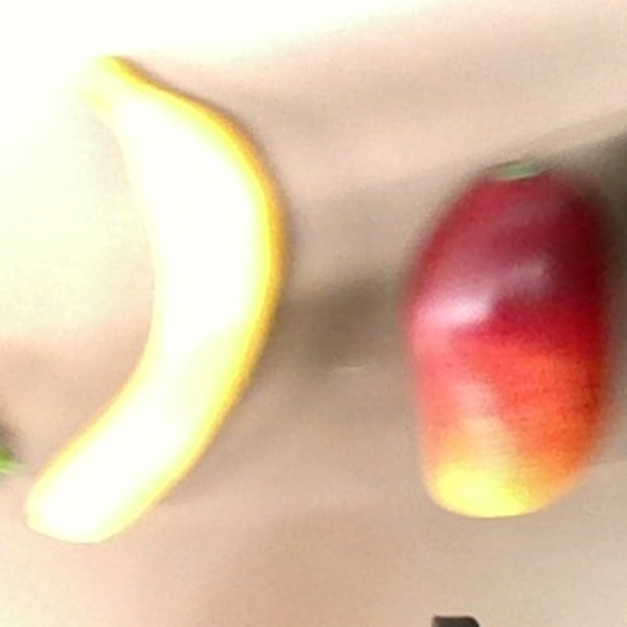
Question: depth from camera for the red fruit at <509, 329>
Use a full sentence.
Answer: The range from the camera to the red fruit at <509, 329> is 25.7 cm.

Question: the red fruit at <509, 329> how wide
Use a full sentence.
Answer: The width of the red fruit at <509, 329> is 5.9 cm.

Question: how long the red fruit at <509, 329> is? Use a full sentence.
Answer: Judging from the image, the red fruit at <509, 329> is about 11.4 cm long.

